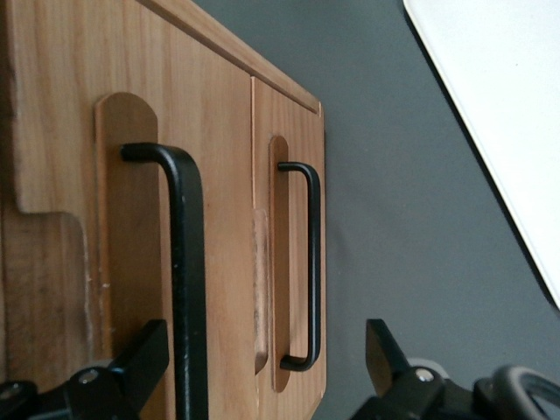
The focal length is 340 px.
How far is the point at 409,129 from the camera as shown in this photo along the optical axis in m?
0.358

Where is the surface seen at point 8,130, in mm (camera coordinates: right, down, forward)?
(-86, -25, 104)

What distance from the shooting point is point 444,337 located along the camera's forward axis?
0.356 meters

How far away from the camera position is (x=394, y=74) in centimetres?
36.1

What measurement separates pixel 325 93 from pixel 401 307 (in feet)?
0.849

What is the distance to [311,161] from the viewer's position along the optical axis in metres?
0.360

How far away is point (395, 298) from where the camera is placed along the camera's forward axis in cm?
37.5

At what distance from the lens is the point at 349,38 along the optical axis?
1.239 feet

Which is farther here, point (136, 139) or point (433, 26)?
point (433, 26)

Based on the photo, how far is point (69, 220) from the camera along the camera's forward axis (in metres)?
0.120

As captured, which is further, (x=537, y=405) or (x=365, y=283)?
(x=365, y=283)

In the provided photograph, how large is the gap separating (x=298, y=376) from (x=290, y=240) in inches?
5.37

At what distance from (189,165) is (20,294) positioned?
0.069 metres

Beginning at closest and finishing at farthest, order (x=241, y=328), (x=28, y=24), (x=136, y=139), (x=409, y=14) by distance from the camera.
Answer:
(x=28, y=24) < (x=136, y=139) < (x=241, y=328) < (x=409, y=14)

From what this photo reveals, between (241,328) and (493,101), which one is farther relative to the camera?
(493,101)

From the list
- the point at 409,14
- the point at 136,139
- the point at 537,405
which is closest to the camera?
the point at 537,405

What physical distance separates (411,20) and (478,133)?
0.451 ft

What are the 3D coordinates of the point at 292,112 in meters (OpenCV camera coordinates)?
(0.008, -0.090, 0.310)

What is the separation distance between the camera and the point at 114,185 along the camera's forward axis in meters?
0.134

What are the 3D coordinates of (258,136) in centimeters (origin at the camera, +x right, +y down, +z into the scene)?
(-1.9, -5.5, 25.1)

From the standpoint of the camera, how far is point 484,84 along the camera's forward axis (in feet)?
1.069

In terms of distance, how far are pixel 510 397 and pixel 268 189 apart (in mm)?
202

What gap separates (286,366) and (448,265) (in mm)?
198
